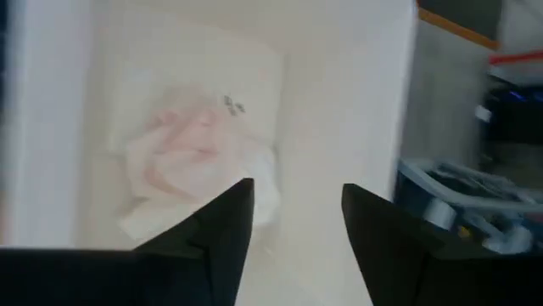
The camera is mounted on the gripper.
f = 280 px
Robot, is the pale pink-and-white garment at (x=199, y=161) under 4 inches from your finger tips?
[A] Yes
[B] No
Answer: B
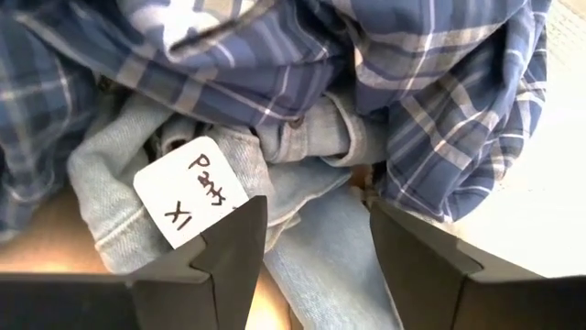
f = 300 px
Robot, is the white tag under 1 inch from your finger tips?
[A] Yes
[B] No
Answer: B
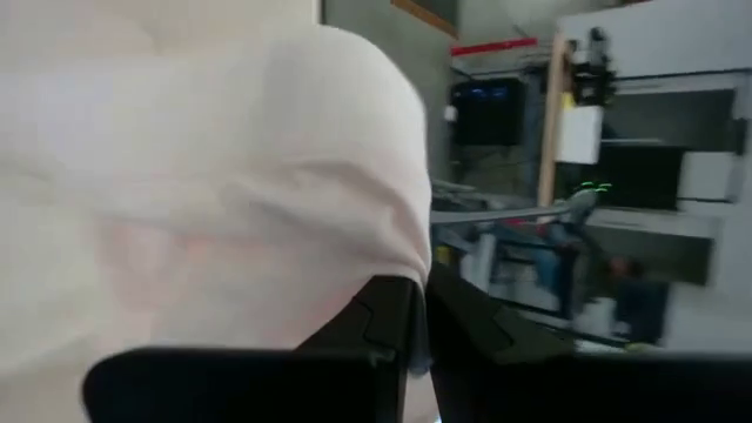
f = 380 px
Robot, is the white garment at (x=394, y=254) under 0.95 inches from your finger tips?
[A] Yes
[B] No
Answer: A
